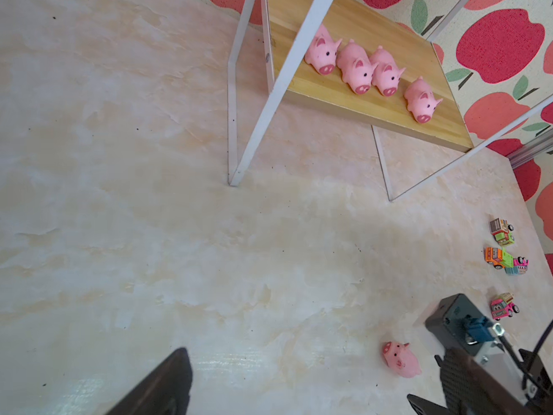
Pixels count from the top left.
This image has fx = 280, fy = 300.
the pink truck @ column 504, row 306 z-depth ... 46 cm.
front-most of the spot at column 329, row 85, the spot at column 234, row 170 ... The spot at column 329, row 85.
the spot at column 26, row 38 z distance from camera ... 35 cm.
the spot at column 47, row 377 range from camera ... 26 cm.
larger camera distance the spot at column 429, row 199 or the spot at column 435, row 316 ... The spot at column 429, row 199.
the pink truck @ column 504, row 306 / the spot at column 329, row 85 distance ... 49 cm.
measured distance the spot at column 429, row 199 to the spot at column 435, row 316 ... 39 cm.
the spot at column 73, row 251 depth value ... 29 cm.
